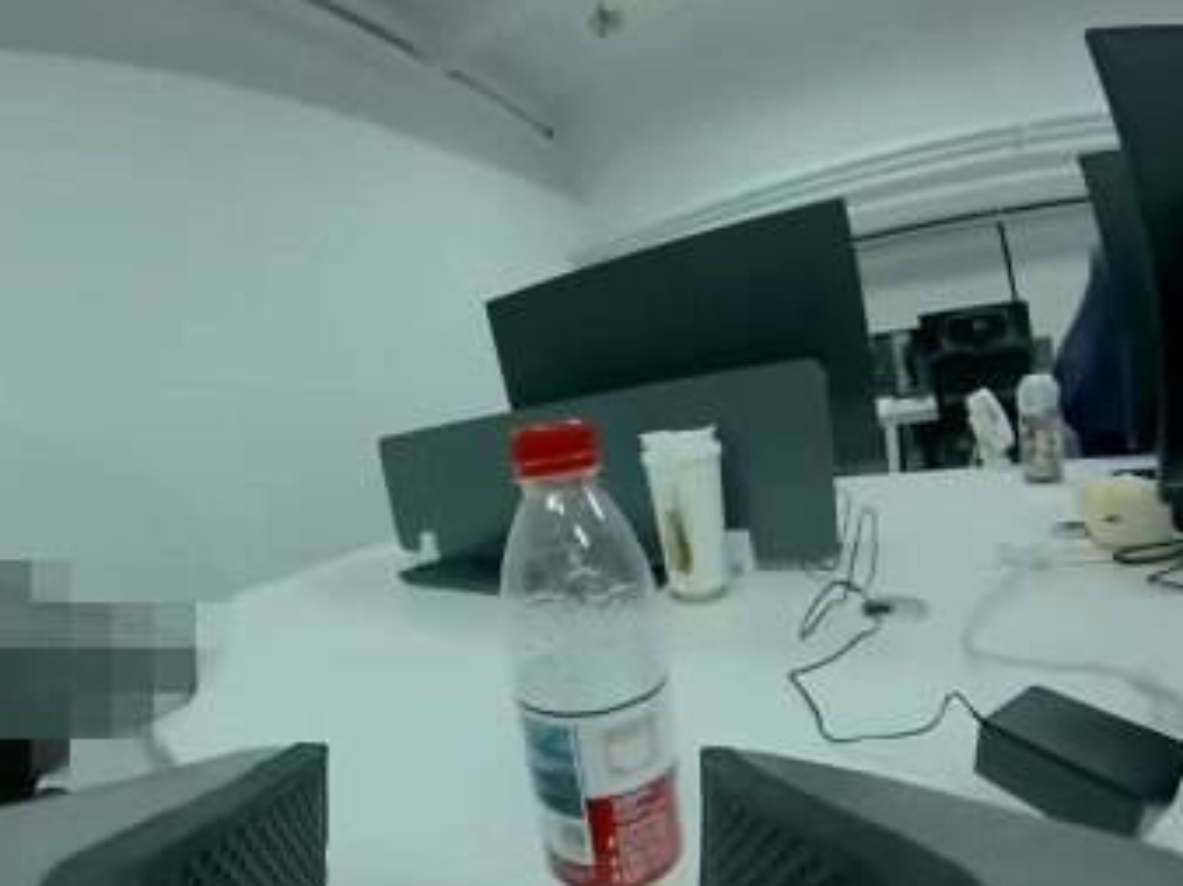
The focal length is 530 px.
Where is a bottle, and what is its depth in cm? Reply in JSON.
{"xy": [596, 716], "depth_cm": 17.7}
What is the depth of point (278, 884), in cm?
6.9
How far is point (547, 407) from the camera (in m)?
0.768
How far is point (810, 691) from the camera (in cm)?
36.0
